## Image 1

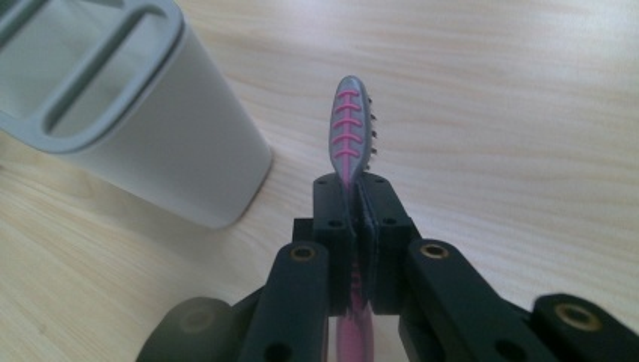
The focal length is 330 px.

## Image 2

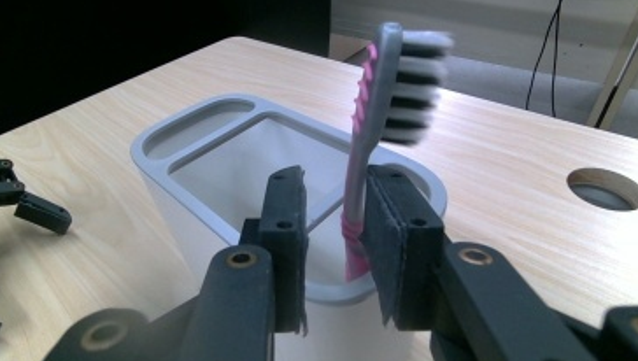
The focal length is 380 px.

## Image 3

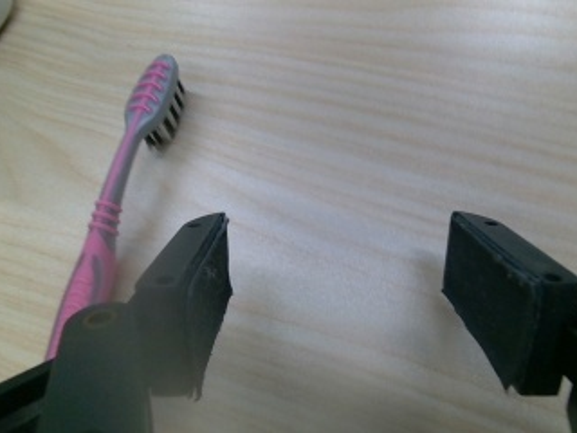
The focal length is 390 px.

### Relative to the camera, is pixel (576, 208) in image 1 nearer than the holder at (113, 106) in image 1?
no

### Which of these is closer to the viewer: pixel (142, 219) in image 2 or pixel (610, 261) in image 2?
pixel (610, 261) in image 2

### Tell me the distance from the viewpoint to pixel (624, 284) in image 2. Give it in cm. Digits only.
24.0

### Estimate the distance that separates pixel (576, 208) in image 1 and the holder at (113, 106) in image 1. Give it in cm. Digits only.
21.9

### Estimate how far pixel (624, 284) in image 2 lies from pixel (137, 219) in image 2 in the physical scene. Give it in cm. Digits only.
34.6

